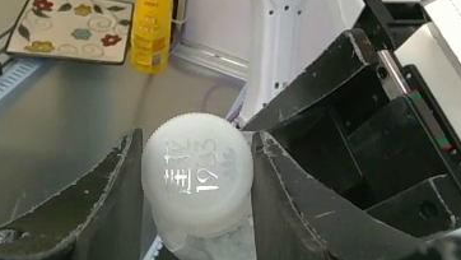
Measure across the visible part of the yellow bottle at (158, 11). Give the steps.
Physical size: about 6.0 cm
Edge pixels: (136, 10), (171, 13)
Size in pixels = sqrt((171 - 136)^2 + (13 - 10)^2) = 35 px
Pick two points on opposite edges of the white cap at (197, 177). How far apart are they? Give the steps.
Physical size: about 3.5 cm
Edge pixels: (197, 114), (197, 236)
Size in pixels = 236 - 114 = 122 px
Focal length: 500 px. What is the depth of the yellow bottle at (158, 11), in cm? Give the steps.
Depth = focal length * physical size / size in pixels = 500 * 6.0 / 35 = 85.7 cm
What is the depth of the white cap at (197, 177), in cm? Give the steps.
Depth = focal length * physical size / size in pixels = 500 * 3.5 / 122 = 14.3 cm
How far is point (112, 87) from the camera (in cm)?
87.5
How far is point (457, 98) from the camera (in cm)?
21.4
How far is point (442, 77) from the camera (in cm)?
22.0
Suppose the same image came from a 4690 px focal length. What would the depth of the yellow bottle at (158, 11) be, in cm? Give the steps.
Depth = focal length * physical size / size in pixels = 4690 * 6.0 / 35 = 804.0 cm
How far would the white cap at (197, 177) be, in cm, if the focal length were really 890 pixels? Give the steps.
Depth = focal length * physical size / size in pixels = 890 * 3.5 / 122 = 25.5 cm
